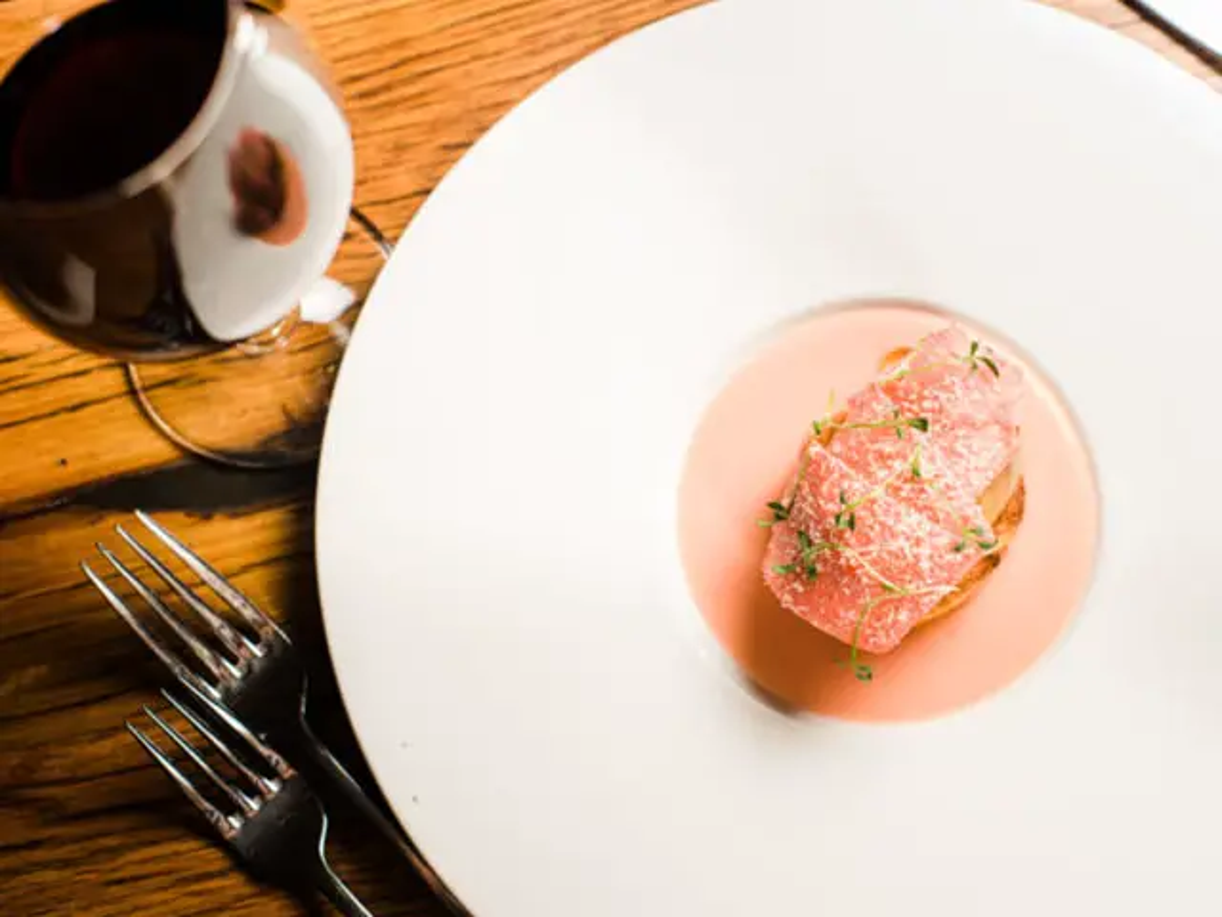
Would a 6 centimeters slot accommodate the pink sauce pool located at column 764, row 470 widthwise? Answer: no
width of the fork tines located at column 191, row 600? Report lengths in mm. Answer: I'd estimate 24 millimeters.
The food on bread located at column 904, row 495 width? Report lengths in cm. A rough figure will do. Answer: Something like 5 centimeters.
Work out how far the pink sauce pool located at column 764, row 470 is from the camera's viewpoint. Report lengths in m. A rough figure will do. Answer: It's about 0.48 meters away.
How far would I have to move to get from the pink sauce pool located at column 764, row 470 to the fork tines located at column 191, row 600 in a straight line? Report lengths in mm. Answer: About 143 millimeters apart.
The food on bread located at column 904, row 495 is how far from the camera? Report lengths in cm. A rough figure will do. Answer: That's 45 centimeters.
